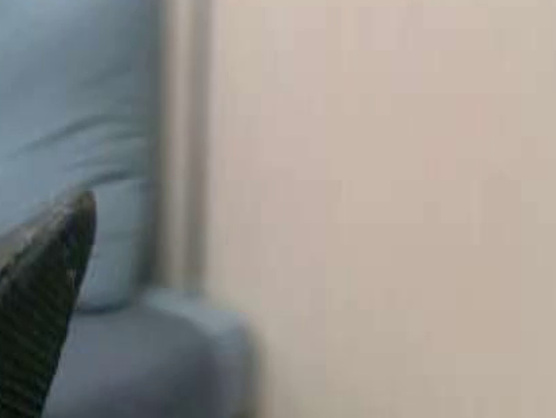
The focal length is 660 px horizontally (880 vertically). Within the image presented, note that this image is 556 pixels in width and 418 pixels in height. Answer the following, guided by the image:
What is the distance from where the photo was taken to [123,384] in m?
0.782

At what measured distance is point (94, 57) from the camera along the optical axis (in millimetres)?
1004

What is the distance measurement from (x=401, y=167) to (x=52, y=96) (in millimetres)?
521

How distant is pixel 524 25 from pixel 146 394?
0.549 meters

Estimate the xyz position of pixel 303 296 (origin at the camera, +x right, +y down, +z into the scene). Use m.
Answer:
(0.039, 0.095, 0.954)

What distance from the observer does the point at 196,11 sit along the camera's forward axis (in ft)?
3.323

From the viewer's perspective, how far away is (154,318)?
0.951m

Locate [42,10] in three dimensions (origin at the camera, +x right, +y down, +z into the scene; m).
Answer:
(-0.358, -0.229, 1.031)

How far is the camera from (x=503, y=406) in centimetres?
79.6

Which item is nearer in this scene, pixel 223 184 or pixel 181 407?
pixel 181 407

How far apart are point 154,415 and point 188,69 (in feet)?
1.366

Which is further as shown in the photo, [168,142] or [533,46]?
[168,142]

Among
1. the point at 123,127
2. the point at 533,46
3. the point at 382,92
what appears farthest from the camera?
the point at 123,127

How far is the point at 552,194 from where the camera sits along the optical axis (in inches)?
28.93

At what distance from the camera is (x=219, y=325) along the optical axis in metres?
0.959

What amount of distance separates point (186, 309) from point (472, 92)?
48.7 centimetres

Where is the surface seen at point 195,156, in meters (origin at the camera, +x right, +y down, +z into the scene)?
(-0.127, -0.062, 1.045)

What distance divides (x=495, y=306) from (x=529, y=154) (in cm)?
14.6

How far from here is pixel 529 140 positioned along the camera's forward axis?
0.744 m

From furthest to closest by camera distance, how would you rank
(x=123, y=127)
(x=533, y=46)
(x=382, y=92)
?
1. (x=123, y=127)
2. (x=382, y=92)
3. (x=533, y=46)

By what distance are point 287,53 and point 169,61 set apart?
22.5 centimetres

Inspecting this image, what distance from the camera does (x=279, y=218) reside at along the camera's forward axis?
0.964m

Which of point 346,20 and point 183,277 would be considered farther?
point 183,277
